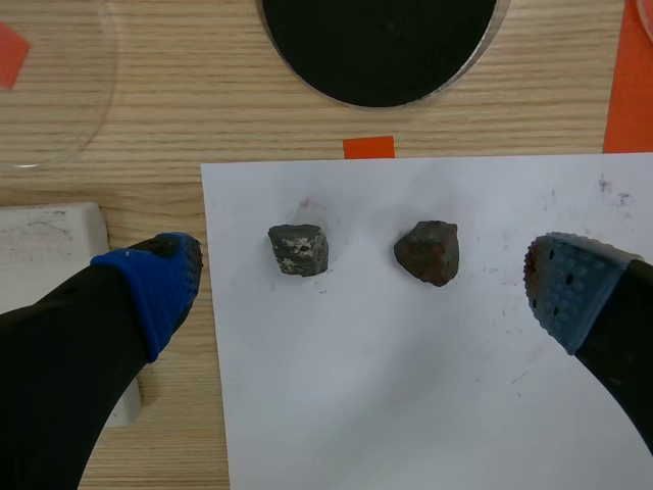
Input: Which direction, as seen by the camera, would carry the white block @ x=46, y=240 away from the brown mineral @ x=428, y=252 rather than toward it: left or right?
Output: Left
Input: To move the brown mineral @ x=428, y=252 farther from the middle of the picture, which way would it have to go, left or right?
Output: Right
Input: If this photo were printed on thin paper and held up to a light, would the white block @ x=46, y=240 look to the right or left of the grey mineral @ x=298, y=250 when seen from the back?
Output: Right
